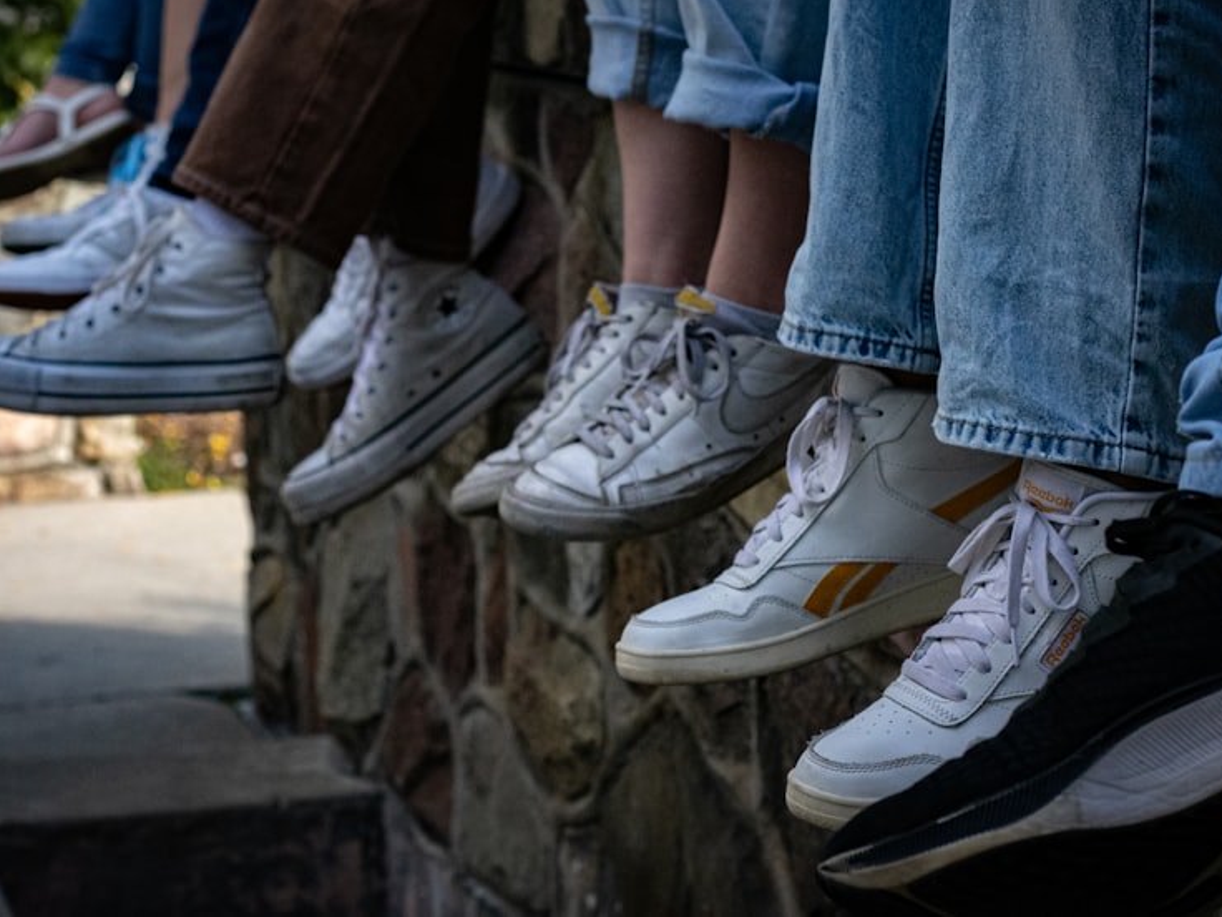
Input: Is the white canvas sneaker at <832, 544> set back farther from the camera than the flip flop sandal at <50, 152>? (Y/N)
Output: N
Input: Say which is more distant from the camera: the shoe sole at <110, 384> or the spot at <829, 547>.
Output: shoe sole at <110, 384>
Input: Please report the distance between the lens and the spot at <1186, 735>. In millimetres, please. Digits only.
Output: 1470
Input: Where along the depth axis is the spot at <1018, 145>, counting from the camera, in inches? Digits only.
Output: 64
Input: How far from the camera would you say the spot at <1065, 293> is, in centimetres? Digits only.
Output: 161
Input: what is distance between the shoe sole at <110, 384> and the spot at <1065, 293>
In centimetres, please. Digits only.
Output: 106
